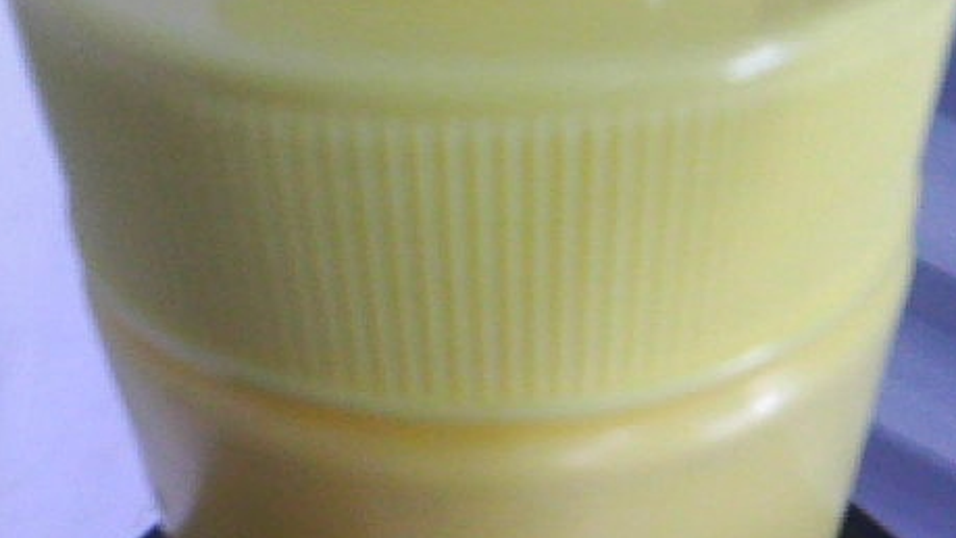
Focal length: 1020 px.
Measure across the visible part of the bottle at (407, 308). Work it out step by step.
Physical size ≈ 6.3 cm
Endpoints: (96, 308), (898, 308)
Size in pixels = 898 - 96 = 802 px
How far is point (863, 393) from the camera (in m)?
0.084
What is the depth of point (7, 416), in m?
0.275
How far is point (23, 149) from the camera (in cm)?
24.2
